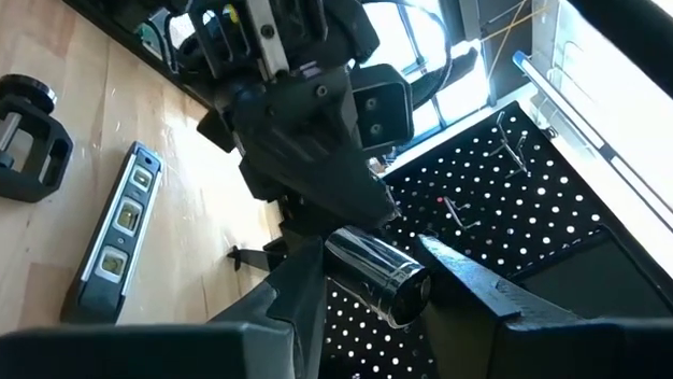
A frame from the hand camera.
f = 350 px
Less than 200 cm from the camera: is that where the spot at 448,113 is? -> No.
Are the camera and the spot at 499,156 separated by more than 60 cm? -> No.
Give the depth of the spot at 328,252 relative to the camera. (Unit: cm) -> 9.7
